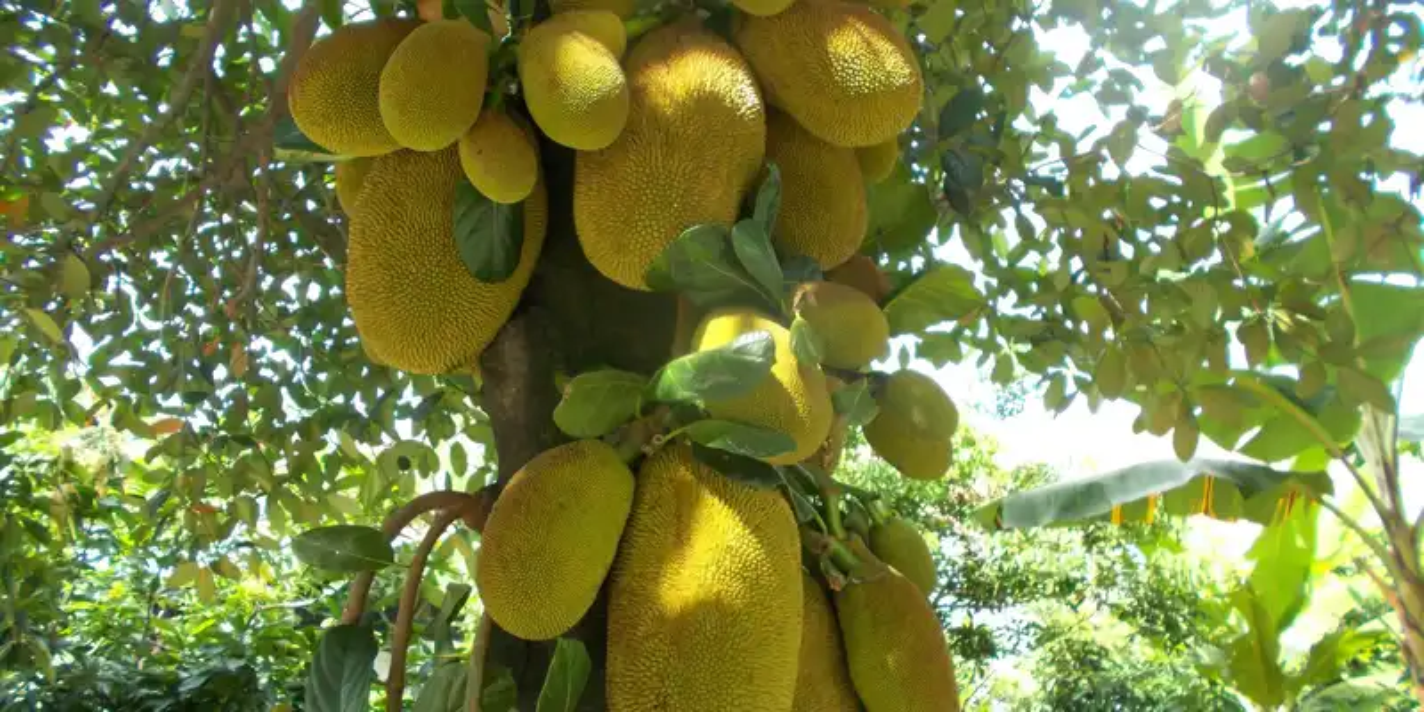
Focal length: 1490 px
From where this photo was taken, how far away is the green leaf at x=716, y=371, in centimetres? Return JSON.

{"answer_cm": 181.3}

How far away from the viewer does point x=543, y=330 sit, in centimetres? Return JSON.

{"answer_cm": 213.5}

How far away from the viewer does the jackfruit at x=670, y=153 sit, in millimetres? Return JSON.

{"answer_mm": 2043}

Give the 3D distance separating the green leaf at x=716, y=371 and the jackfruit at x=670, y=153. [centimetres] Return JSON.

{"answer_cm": 37.9}

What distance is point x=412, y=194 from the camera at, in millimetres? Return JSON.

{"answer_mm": 2125}

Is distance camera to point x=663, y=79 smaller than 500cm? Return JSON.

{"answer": true}

